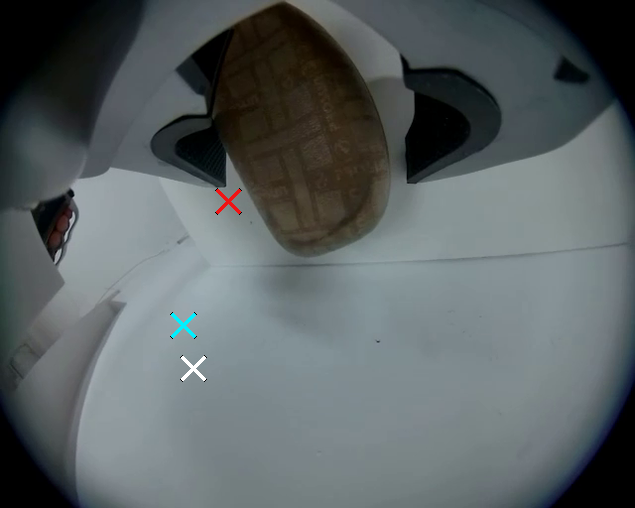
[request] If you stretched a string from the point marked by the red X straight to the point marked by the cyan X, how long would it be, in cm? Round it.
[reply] 24cm
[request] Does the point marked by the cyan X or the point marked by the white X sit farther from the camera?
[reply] the point marked by the cyan X
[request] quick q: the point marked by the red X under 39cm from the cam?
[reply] yes
